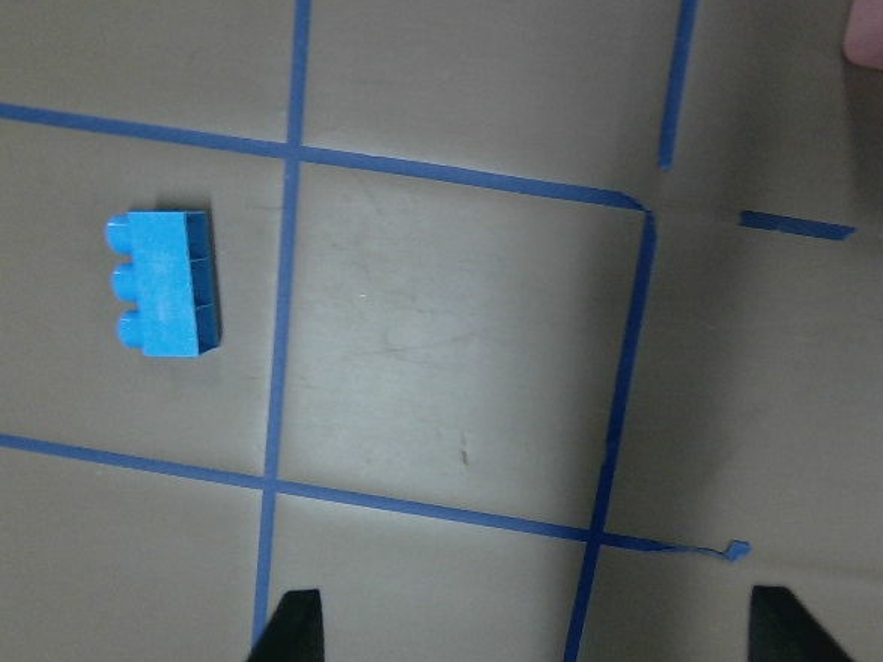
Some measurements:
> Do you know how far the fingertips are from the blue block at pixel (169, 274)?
38.4 cm
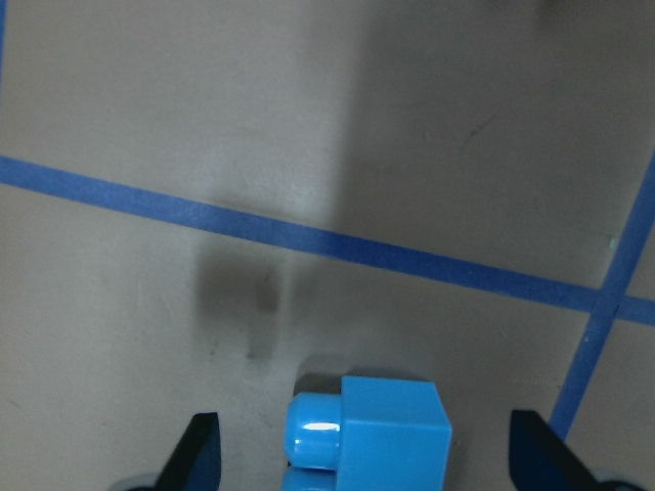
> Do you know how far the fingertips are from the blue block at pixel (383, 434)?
1.0 cm
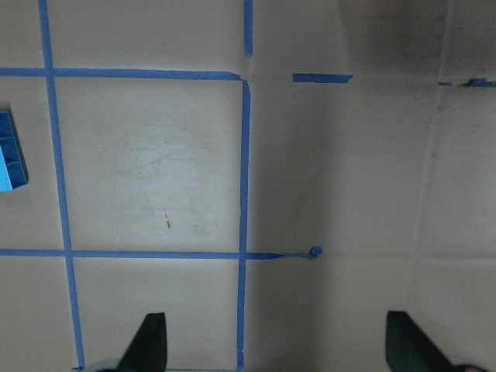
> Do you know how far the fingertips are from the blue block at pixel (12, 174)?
43.5 cm
